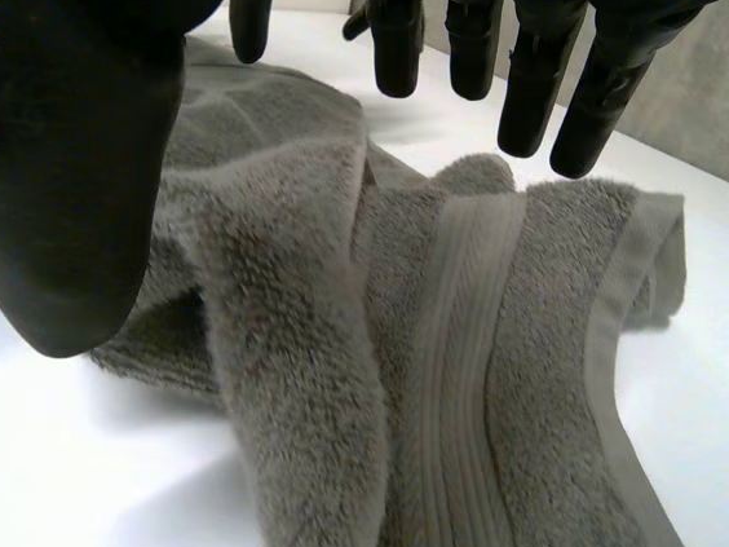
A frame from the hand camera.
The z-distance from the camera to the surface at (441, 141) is 495 millimetres.
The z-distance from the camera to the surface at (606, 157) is 575 millimetres.
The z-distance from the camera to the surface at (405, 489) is 173 millimetres.
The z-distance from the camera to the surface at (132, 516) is 156 millimetres.
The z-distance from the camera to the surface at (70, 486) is 160 millimetres.
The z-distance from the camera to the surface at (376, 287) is 223 millimetres.
